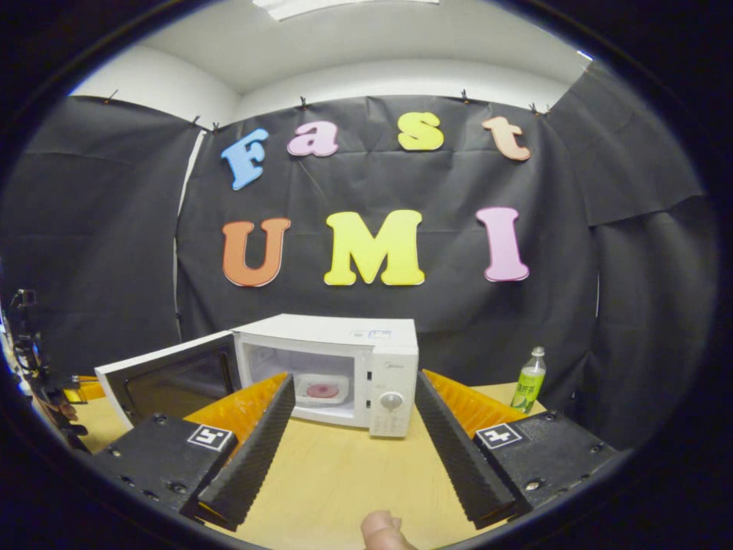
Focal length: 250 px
Measure how far the point at (205, 221) and the point at (504, 363) are from each other.
[A] 1.399 metres
[B] 0.601 metres
[C] 0.917 metres
[D] 0.394 metres
Answer: [A] 1.399 metres
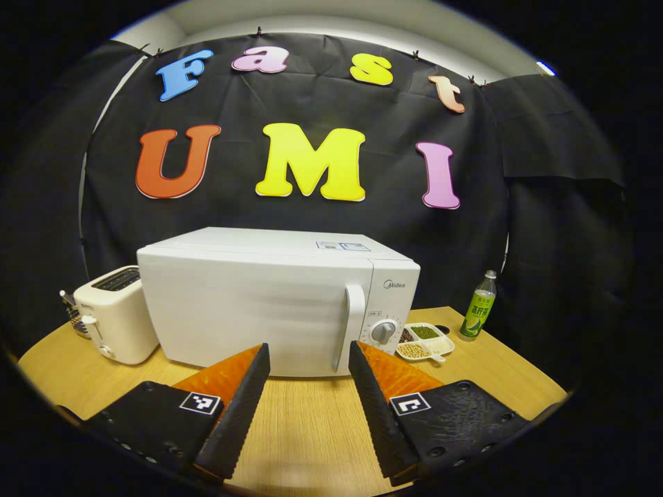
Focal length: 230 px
Measure how far the point at (215, 295) and the point at (259, 158) are from each other.
[A] 0.053 metres
[B] 0.114 metres
[C] 0.248 metres
[D] 0.537 metres
Answer: [D] 0.537 metres
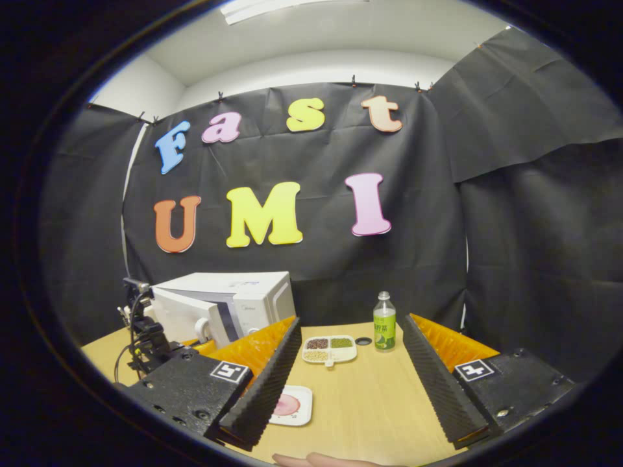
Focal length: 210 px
Measure how far the point at (373, 340) and the point at (321, 165) are from each other.
[A] 1.585 metres
[B] 0.802 metres
Answer: [B] 0.802 metres
